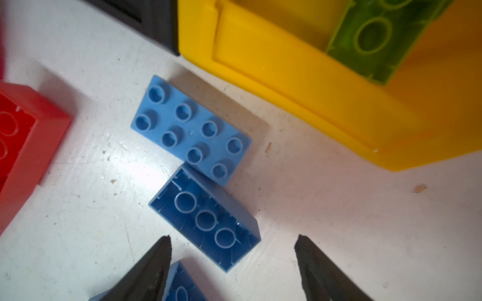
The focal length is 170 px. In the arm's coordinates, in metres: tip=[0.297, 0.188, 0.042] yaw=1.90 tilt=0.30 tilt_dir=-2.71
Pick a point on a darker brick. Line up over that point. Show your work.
Darker brick: pixel (206, 221)
Where the gripper would land: (232, 233)
Gap right in the image ≈ -0.017 m
Gap up in the image ≈ 0.006 m
Image right, in the arm's axes = (cos(yaw), sin(yaw)) = (cos(1.90), sin(1.90)) = (-0.323, 0.946)
Image up, in the arm's axes = (-sin(yaw), cos(yaw)) = (-0.946, -0.323)
Move = gap right · image right + gap up · image up = -0.017 · (-0.323, 0.946) + 0.006 · (-0.946, -0.323) = (0.000, -0.018) m
New position = tip + move = (0.297, 0.188) + (0.000, -0.018) = (0.297, 0.170) m
Length of the move = √(0.000² + (-0.018)²) = 0.018 m
Lined up before moving (within 0.02 m)? 0.018 < 0.02, so yes
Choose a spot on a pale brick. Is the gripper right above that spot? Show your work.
Pale brick: pixel (191, 130)
Where the gripper would land: (232, 233)
Gap right in the image ≈ -0.023 m
Gap up in the image ≈ 0.060 m
Image right, in the arm's axes = (cos(yaw), sin(yaw)) = (cos(1.90), sin(1.90)) = (-0.323, 0.946)
Image up, in the arm's axes = (-sin(yaw), cos(yaw)) = (-0.946, -0.323)
Move = gap right · image right + gap up · image up = -0.023 · (-0.323, 0.946) + 0.060 · (-0.946, -0.323) = (-0.049, -0.041) m
New position = tip + move = (0.297, 0.188) + (-0.049, -0.041) = (0.248, 0.147) m
Length of the move = √((-0.049)² + (-0.041)²) = 0.064 m
Lined up (within 0.02 m)? 0.064 ≥ 0.02, so no
